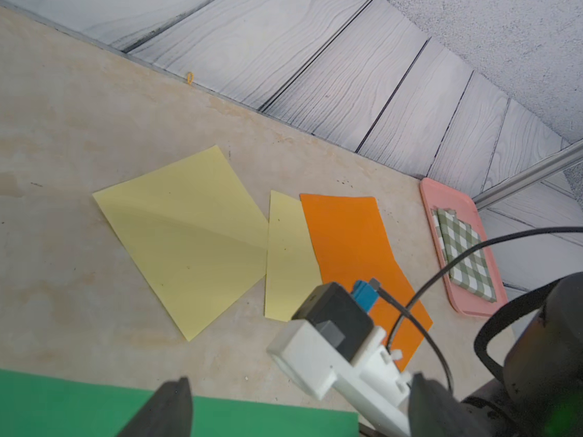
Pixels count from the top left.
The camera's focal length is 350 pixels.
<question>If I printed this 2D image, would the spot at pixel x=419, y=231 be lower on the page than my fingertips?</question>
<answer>no</answer>
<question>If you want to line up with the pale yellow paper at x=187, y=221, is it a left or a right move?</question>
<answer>left</answer>
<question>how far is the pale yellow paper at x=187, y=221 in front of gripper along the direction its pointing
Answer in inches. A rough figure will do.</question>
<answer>approx. 13 in</answer>
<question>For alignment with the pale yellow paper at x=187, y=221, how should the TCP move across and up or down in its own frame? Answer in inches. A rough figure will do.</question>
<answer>left by 5 in, down by 6 in</answer>
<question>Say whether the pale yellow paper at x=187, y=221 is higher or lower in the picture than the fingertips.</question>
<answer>higher</answer>
